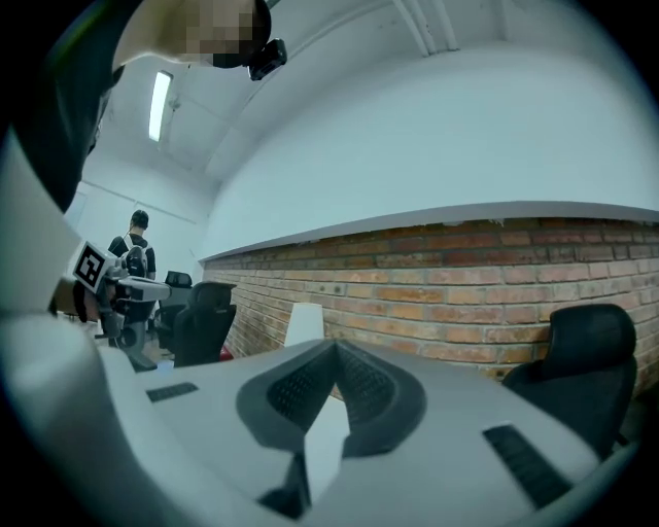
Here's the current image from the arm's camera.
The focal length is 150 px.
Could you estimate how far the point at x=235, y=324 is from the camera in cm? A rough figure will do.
116 cm
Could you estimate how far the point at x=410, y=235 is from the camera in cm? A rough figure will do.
53 cm
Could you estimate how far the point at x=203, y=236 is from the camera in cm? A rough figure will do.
252 cm
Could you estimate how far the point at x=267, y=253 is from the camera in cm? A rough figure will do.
106 cm
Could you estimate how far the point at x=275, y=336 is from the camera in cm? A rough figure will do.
82 cm
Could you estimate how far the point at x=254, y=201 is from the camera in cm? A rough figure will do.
111 cm
